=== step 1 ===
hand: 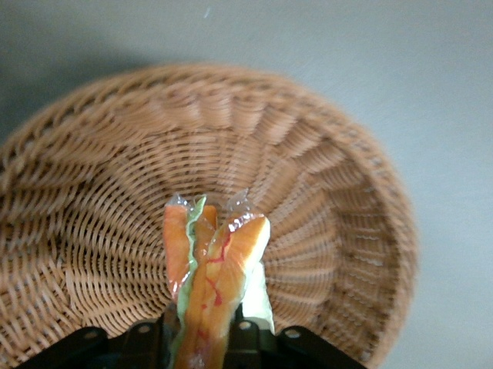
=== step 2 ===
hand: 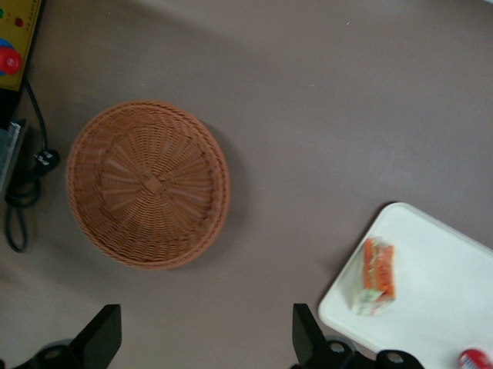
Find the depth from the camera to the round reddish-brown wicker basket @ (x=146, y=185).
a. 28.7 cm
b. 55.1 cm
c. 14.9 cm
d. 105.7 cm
b
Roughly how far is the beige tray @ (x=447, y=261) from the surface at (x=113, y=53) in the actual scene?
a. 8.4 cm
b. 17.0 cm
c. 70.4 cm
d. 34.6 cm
c
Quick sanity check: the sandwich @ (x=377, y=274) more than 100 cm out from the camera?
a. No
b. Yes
a
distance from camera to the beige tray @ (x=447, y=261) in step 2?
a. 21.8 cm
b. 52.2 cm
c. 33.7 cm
b
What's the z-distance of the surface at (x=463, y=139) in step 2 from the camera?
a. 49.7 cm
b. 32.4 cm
a
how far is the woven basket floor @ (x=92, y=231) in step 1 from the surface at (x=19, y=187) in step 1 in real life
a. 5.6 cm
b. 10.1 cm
a
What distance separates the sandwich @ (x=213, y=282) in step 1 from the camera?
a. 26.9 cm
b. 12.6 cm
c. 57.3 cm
b
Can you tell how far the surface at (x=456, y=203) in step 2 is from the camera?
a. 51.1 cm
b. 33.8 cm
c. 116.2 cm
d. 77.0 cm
a
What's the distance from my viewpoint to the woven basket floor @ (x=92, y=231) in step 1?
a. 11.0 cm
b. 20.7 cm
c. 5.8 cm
b
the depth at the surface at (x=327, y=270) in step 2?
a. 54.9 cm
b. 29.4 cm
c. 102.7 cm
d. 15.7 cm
a
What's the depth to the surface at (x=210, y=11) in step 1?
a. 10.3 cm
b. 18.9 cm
b
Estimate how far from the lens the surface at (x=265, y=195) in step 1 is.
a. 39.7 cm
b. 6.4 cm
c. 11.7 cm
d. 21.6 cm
d
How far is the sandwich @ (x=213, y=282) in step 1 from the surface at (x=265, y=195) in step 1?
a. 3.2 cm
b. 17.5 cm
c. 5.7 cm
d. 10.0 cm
d
